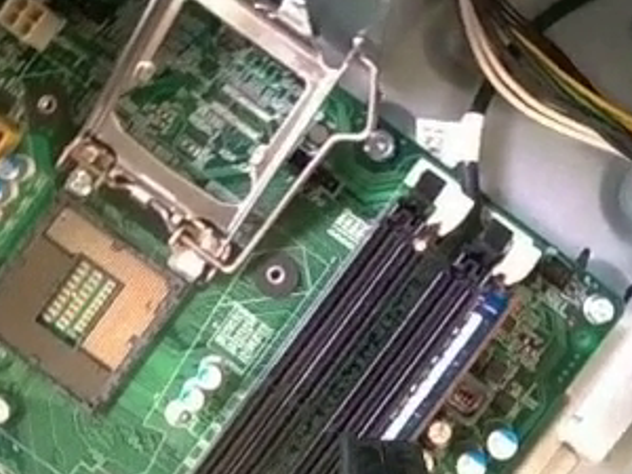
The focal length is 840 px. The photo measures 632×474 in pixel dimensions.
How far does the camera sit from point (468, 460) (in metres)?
0.21

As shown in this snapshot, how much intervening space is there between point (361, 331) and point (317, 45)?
73mm

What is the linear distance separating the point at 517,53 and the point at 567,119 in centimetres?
2.3

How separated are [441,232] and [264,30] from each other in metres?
0.07

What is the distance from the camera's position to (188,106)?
0.22 m

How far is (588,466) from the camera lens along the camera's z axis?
236 millimetres

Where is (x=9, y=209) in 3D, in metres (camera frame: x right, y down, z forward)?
(-0.081, -0.007, 0.220)

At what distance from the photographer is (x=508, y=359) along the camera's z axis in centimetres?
22.1

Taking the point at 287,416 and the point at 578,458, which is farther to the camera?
the point at 578,458

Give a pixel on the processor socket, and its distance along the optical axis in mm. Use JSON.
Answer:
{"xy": [102, 281], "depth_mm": 220}

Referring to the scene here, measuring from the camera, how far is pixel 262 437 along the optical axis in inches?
8.51

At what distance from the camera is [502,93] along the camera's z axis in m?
0.22

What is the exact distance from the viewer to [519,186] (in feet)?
0.75

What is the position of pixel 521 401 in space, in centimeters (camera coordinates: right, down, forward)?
(5.5, 4.4, 22.2)

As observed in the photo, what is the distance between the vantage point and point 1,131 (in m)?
0.21

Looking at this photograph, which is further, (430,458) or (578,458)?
(578,458)

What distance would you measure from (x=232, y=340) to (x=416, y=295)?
5.0 cm
